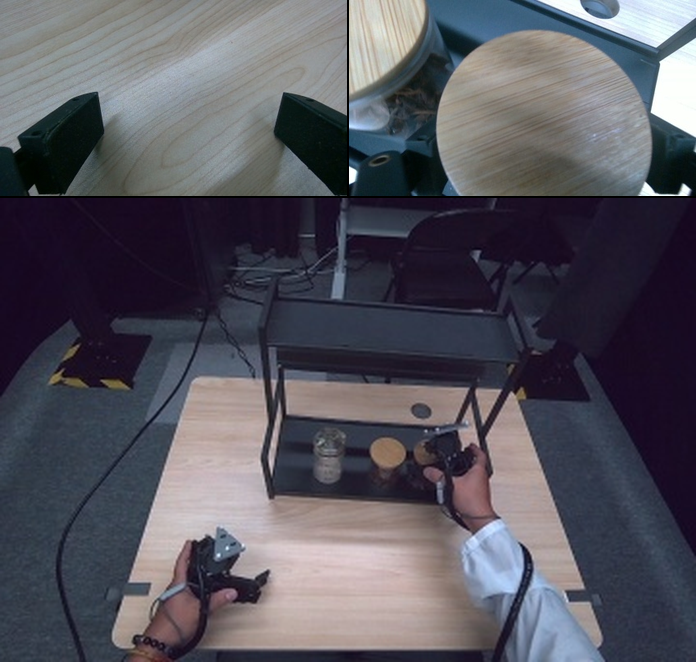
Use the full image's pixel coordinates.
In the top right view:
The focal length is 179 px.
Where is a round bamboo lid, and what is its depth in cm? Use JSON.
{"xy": [545, 118], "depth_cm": 5.7}
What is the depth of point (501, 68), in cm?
6.3
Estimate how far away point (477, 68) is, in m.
0.06
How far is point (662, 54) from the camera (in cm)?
17.1
